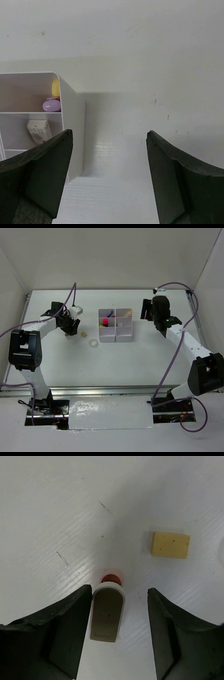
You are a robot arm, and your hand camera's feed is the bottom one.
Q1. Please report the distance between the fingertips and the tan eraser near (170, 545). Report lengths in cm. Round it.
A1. 6 centimetres

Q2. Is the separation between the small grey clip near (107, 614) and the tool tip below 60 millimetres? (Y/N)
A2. Y

